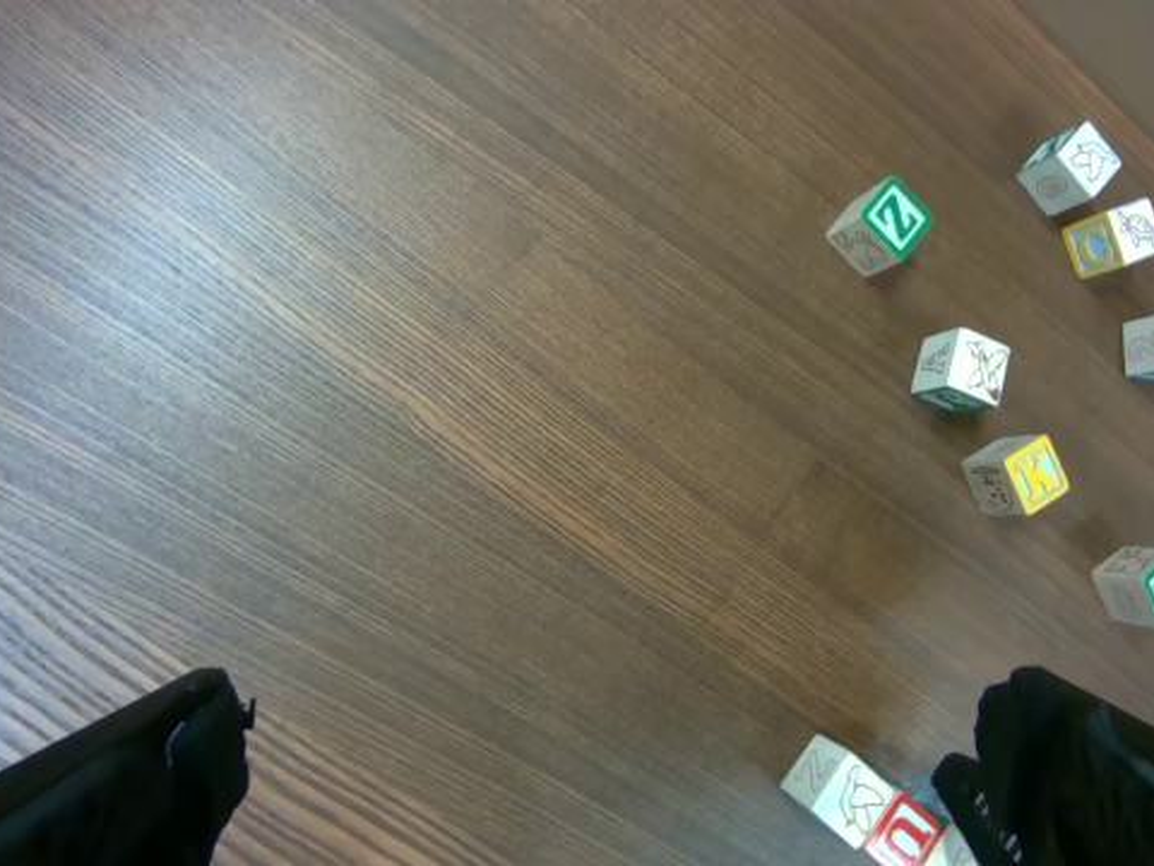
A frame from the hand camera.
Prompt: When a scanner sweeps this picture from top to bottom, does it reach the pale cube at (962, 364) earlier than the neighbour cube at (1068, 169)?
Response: No.

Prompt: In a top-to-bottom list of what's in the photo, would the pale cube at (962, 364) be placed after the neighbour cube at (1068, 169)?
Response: Yes.

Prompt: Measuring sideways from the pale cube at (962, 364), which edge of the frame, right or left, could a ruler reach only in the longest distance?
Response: Left.

